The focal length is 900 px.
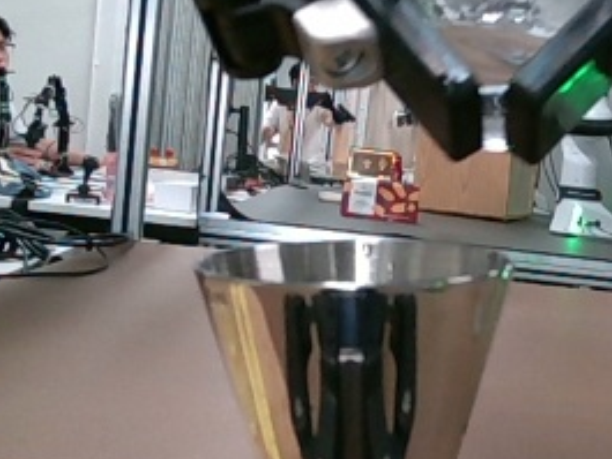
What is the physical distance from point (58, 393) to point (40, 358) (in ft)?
0.302

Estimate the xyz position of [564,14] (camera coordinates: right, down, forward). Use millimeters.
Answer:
(61, -51, 207)

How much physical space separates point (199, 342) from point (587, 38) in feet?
2.024

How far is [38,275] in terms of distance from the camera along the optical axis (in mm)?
1043

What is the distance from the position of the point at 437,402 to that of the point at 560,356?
0.786 meters

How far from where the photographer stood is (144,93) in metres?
1.454

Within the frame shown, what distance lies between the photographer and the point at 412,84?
21.6 centimetres

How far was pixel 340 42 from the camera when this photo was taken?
0.220 m

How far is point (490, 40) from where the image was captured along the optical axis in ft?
0.694

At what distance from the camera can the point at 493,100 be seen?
0.211m

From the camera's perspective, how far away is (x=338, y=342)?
11.0 cm

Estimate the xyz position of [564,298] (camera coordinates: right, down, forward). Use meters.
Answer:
(0.382, 0.102, 1.284)

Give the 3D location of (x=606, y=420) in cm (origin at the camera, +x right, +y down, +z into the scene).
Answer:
(22.3, 14.3, 64.0)

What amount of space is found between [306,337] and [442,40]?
4.76 inches

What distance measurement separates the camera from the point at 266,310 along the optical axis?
11.3cm

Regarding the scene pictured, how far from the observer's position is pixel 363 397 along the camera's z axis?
0.112m
